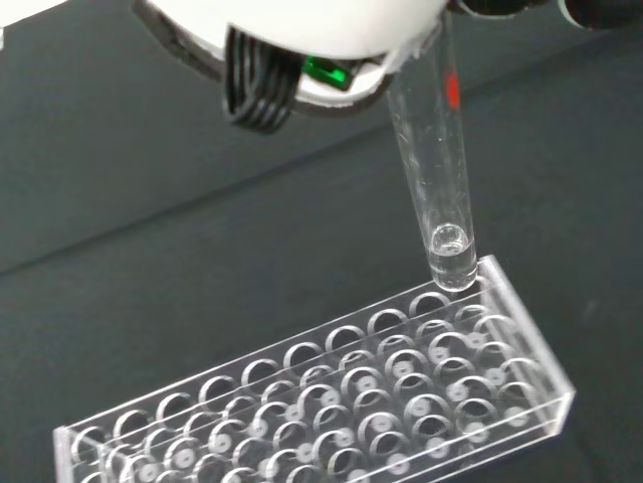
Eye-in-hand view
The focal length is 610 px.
Looking at this photo, what's the depth of the rack at (322, 403), in centimeters? Just the number.

37.0

Need to know if the surface at (550, 420) is further from the camera than the surface at (510, 219). Answer yes or no.

No.

distance from the rack at (322, 403) to the surface at (13, 84), in centimeters? Just the number.

46.7

For this image, is the surface at (386, 325) less than 20 centimetres away from the camera? Answer yes or no.

No.

What is the direct line distance between the surface at (501, 444) and the surface at (242, 412), in centimeters? Just the number.

15.2

